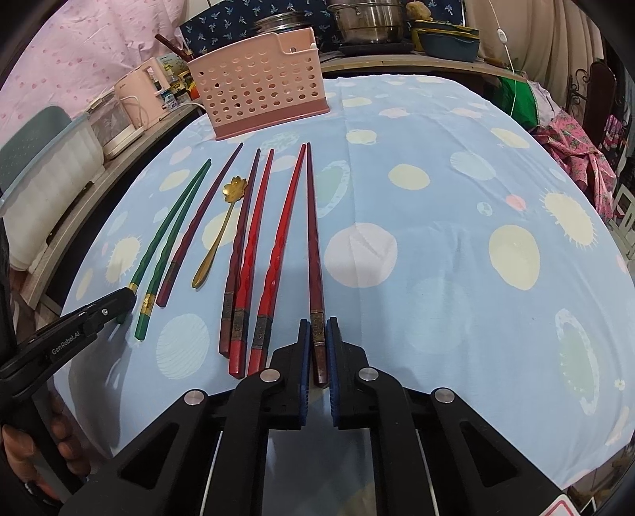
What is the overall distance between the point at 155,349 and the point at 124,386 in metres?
0.045

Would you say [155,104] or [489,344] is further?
[155,104]

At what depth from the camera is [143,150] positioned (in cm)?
42.1

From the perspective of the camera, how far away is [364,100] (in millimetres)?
318

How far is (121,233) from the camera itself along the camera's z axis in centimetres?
24.4

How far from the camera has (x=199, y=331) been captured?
13.9 centimetres

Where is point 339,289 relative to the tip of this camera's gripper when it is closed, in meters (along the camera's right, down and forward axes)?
(0.011, -0.024, 0.008)

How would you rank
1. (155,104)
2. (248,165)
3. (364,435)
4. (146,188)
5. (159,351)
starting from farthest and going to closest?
(155,104) → (146,188) → (248,165) → (159,351) → (364,435)

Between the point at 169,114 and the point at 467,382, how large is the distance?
0.961 meters

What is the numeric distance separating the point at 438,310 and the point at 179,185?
0.316 meters

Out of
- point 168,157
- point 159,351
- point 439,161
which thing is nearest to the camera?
point 159,351

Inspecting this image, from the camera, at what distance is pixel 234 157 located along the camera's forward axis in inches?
10.67

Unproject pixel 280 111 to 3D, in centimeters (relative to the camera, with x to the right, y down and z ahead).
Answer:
(-5.7, -22.8, 30.5)

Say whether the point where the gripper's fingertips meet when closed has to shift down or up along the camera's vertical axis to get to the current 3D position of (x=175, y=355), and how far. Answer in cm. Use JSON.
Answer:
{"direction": "down", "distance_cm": 2.1}

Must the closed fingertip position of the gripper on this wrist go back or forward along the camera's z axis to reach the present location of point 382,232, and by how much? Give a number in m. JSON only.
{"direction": "forward", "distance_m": 0.025}

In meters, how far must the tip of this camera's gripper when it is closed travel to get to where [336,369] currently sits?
0.048

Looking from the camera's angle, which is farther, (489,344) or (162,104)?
(162,104)

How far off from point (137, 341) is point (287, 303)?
0.412 feet

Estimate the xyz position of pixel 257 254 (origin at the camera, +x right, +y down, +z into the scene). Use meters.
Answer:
(-0.042, -0.009, 0.166)

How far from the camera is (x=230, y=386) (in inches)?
4.52

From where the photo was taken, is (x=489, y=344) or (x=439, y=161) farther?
(x=439, y=161)

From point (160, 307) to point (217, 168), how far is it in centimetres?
18.7

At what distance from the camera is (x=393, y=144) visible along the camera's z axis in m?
0.216

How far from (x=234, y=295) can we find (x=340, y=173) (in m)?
0.134

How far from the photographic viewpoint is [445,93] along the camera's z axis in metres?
0.318

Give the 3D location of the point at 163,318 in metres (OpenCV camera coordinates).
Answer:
(-0.114, 0.038, 0.151)

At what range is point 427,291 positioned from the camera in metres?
0.125
